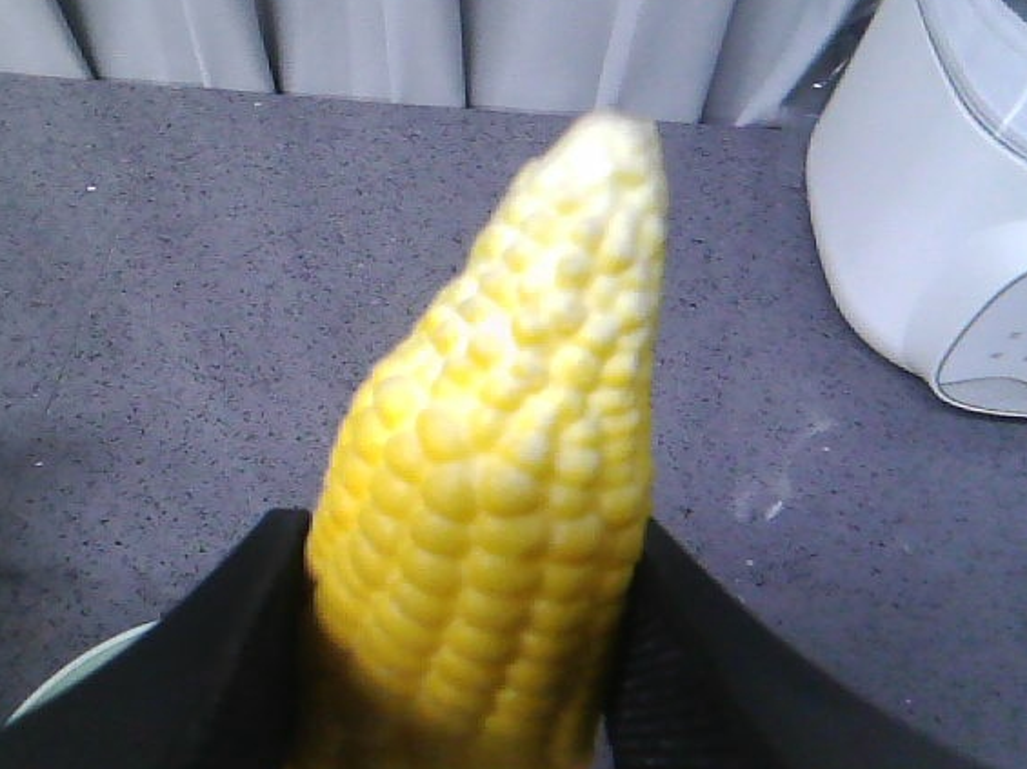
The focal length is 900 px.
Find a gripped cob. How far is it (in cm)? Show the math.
Position in the image: (484, 508)
Endpoints: (333, 449), (649, 492)
Apparent size = √((649 - 333)² + (492 - 449)²) = 319 px
Actual size ≈ 3.7 cm
Distance = focal length × actual size / apparent size = 900 × 3.7 / 319 = 10.4 cm
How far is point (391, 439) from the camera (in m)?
0.099
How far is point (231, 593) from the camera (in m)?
0.092
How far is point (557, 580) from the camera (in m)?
0.099
